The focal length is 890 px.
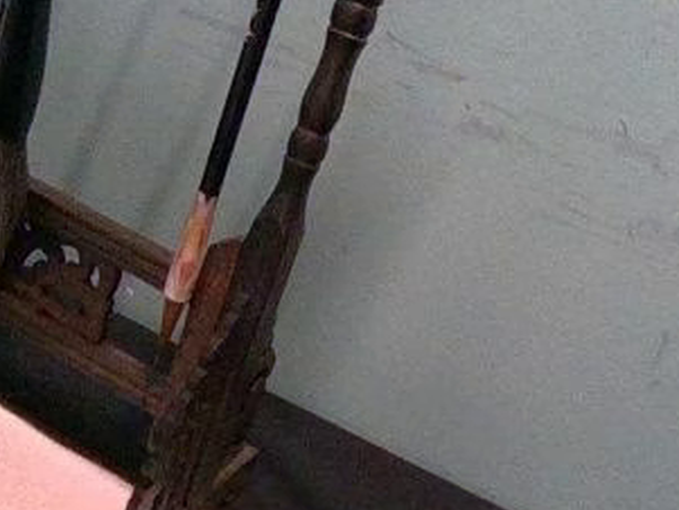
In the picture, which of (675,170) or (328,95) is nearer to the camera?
(328,95)

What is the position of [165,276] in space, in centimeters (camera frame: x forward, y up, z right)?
(30.3, -0.8, -5.8)

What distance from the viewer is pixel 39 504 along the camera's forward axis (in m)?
0.32

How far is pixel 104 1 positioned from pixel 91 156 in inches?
2.94

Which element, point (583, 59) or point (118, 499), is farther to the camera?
point (583, 59)

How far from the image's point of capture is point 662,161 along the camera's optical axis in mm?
369

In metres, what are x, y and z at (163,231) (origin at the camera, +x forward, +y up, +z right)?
(0.455, 0.011, -0.088)

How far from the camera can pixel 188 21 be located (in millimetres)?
426

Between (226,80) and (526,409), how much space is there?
0.21 m

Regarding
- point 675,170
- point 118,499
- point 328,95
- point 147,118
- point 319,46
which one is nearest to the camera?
point 328,95

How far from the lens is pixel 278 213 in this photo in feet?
0.92

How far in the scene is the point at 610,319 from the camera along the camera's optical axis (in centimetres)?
38.8

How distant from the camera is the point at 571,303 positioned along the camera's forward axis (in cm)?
39.2

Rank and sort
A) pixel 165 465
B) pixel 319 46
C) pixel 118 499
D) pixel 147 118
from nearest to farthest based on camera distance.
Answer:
pixel 165 465 < pixel 118 499 < pixel 319 46 < pixel 147 118

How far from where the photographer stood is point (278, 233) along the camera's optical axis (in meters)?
0.28

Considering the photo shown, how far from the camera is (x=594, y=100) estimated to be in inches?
14.71

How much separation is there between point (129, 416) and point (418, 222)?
15.5cm

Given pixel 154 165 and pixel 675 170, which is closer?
pixel 675 170

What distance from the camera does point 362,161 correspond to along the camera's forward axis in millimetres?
411

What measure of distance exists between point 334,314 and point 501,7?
0.16 metres

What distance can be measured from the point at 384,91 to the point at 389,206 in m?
0.05

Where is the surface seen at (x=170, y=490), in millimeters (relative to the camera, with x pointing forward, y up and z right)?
(300, -81, -58)

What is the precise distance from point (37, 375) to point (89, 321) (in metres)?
0.08
